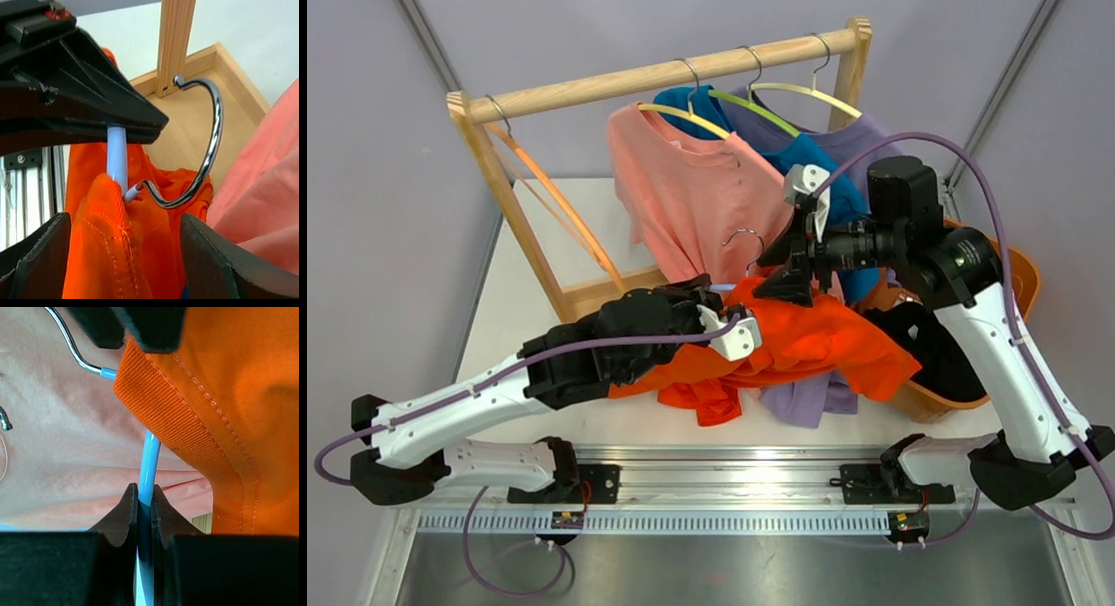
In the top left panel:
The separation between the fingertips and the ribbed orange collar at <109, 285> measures 2.8 cm.
